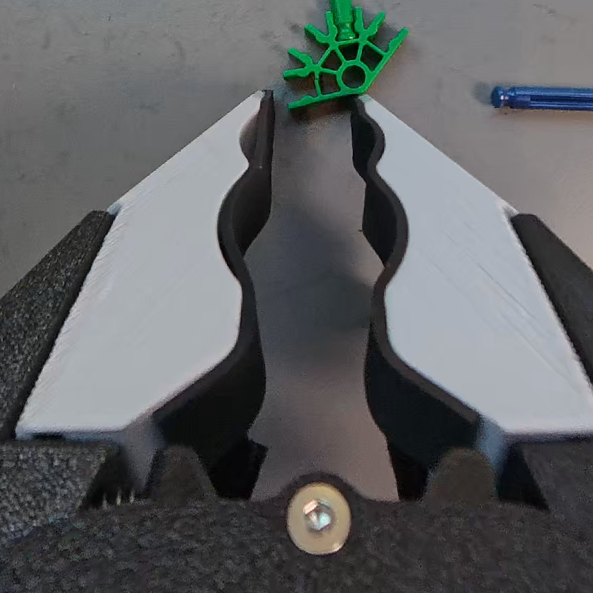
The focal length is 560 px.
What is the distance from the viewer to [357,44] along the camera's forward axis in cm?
13.7

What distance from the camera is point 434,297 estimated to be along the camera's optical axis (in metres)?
0.08

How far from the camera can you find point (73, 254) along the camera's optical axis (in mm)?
89

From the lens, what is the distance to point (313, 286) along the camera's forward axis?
15.9 cm

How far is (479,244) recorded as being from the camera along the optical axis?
0.292 feet

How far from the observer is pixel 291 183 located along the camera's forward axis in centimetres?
15.3

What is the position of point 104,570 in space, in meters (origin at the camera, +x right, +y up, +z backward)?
(-0.016, -0.022, -0.056)

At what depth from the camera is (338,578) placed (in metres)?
0.06

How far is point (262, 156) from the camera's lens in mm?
116

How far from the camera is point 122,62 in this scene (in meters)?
0.15
